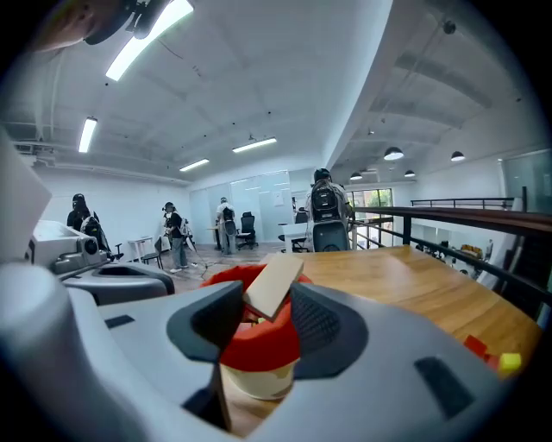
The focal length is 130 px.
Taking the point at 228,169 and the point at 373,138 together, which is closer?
the point at 373,138

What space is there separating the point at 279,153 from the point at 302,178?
110.0 centimetres

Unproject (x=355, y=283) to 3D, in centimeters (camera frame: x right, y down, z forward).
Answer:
(33.4, 24.5, 42.0)

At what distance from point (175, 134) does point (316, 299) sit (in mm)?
4406

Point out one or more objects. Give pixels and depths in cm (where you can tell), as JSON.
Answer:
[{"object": "container", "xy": [259, 342]}, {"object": "tan block", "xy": [272, 283], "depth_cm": 10.0}]

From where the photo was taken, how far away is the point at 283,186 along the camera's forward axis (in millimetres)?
4024

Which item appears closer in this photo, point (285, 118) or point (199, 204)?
point (285, 118)

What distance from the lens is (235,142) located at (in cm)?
370.2

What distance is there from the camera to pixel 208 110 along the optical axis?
225.1 centimetres

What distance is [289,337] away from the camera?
0.120m

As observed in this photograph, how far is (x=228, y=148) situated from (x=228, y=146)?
0.304 ft

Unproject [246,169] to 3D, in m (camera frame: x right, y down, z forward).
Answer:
(-0.798, -1.756, 4.336)

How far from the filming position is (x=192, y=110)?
7.026ft

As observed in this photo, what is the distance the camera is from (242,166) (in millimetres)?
4325

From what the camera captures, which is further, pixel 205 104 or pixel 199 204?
pixel 199 204

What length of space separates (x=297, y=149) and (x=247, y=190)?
211.3 centimetres

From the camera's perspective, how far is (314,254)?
81.2cm

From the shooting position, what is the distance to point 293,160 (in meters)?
3.894
